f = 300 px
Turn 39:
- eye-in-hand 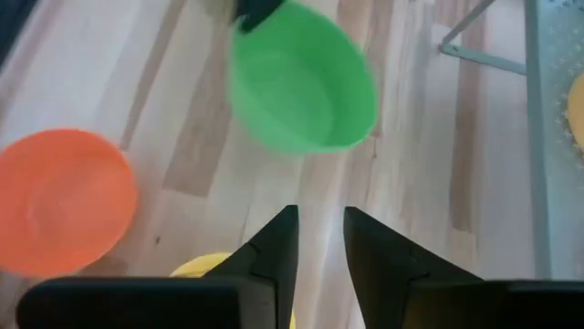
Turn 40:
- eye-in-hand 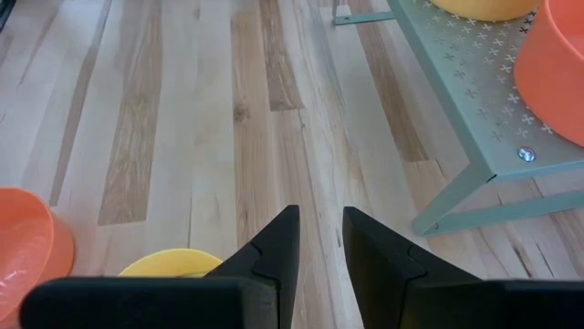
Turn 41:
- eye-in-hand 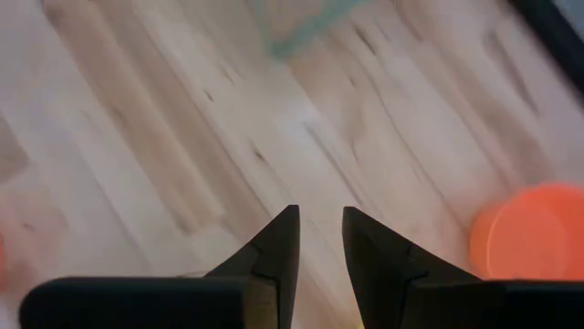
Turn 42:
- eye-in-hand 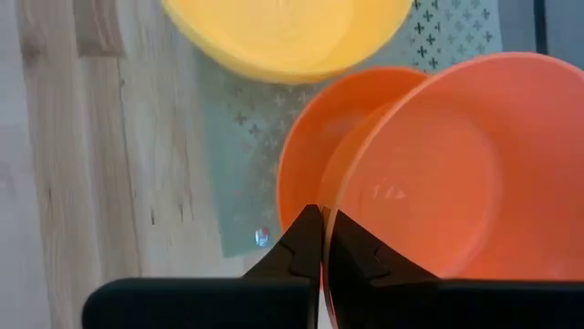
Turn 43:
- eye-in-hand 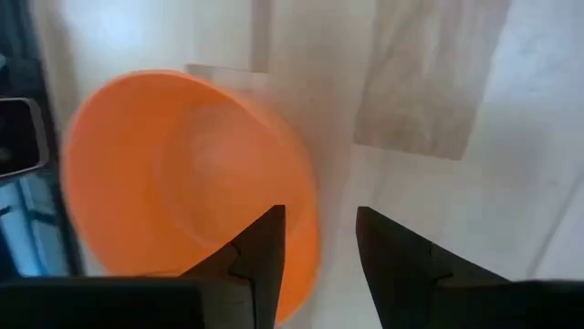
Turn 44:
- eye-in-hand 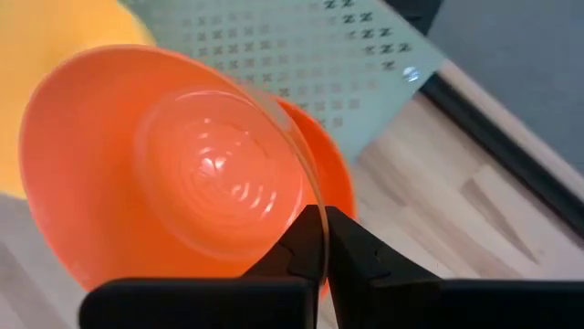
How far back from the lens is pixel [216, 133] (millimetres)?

about 135 mm

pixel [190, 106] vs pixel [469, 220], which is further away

pixel [469, 220]

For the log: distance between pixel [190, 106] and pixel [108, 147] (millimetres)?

about 44 mm

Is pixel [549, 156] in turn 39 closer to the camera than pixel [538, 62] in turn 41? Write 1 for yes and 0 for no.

1

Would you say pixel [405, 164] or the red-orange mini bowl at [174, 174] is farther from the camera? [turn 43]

the red-orange mini bowl at [174, 174]

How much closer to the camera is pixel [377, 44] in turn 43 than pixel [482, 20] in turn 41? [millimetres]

183 mm

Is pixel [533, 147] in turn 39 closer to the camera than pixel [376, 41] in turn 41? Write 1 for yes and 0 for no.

1

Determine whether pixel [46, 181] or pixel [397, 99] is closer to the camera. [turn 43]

pixel [397, 99]

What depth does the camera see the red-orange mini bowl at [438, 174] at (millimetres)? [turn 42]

about 139 mm

